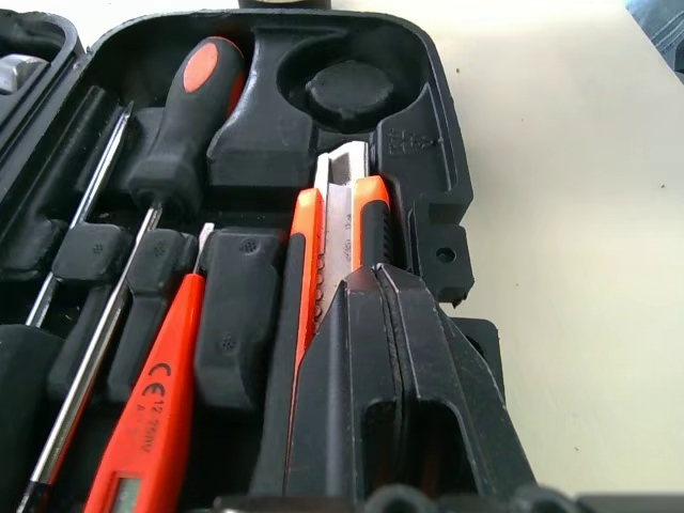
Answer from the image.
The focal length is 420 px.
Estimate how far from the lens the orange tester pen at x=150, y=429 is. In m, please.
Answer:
approx. 0.094 meters
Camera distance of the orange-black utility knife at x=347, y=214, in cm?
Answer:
approx. 12.5 centimeters
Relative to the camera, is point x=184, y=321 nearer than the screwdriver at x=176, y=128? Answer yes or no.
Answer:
yes
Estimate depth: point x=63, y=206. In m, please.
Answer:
approx. 0.139 meters
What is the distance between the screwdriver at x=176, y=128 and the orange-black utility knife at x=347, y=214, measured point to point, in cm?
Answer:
approx. 7.0 centimeters
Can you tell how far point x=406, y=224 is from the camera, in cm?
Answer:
approx. 12.3 centimeters
